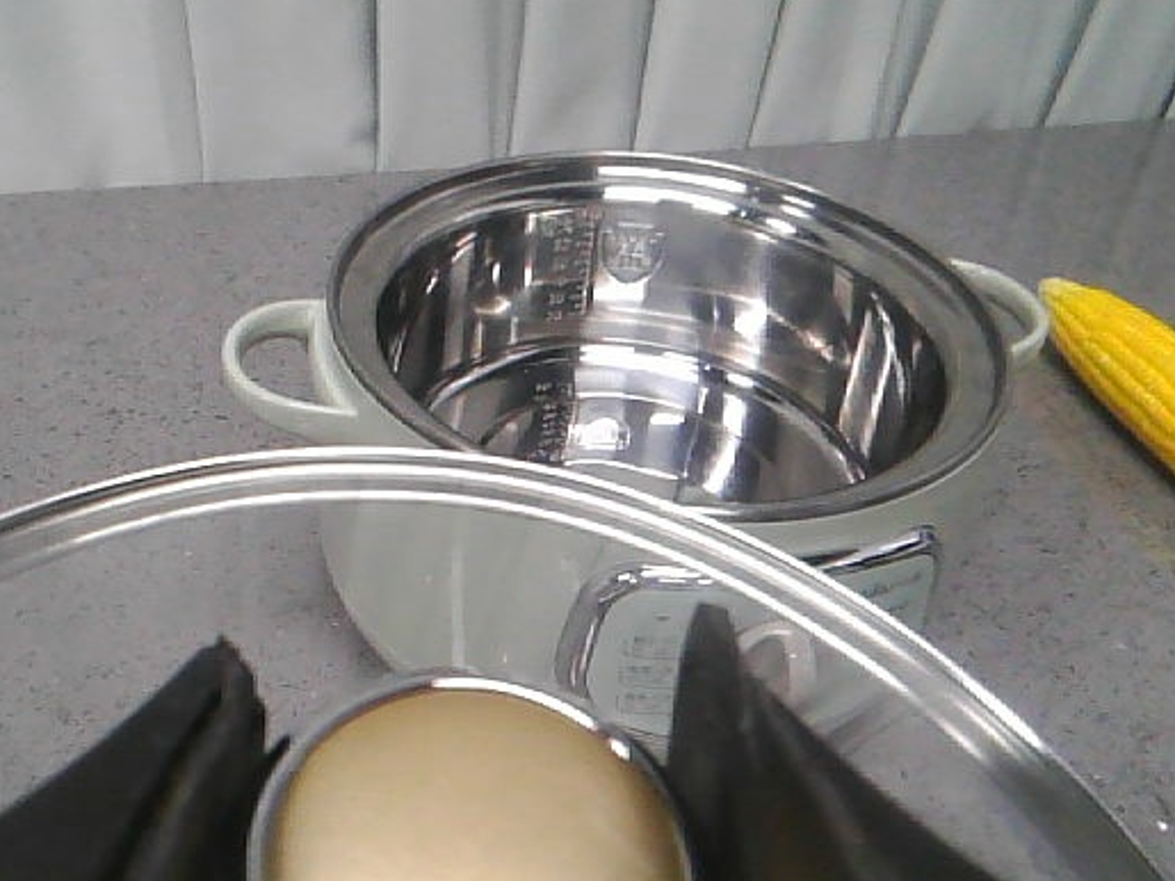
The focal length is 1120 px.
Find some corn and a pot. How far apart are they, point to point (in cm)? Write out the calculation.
Corn: pixel (1139, 364), depth ≈ 56.6 cm
Pot: pixel (699, 334), depth ≈ 49.3 cm
Offset across the image ≈ 23.3 cm
Depth offset = 56.6 - 49.3 = 7.3 cm
Straight-line distance = √(offset across the image² + depth offset²) = √(23.3² + 7.3²) = 24.4 cm
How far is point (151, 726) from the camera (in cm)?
9.7
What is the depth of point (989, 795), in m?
0.16
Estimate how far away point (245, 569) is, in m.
0.45
